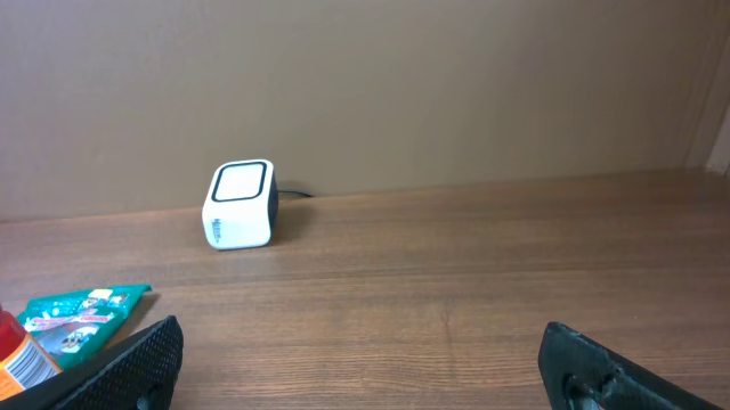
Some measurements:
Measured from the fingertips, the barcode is 9.1 inches away.
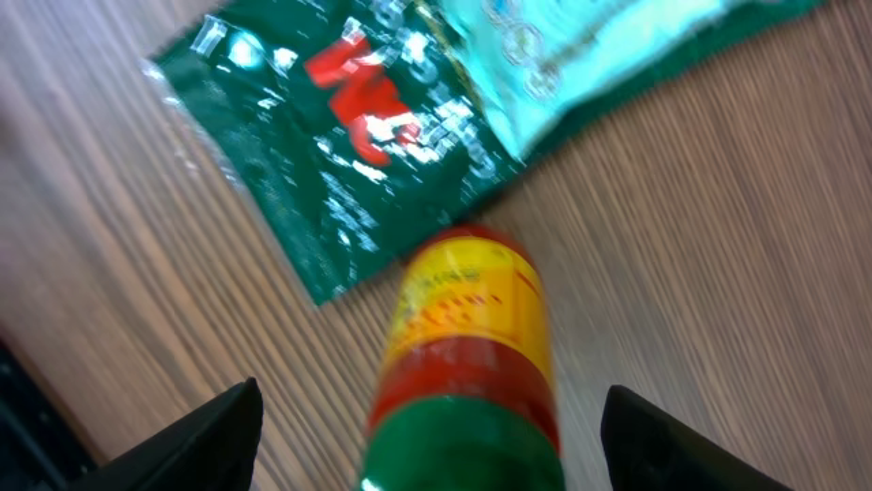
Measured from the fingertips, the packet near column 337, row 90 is 5.9 inches away.
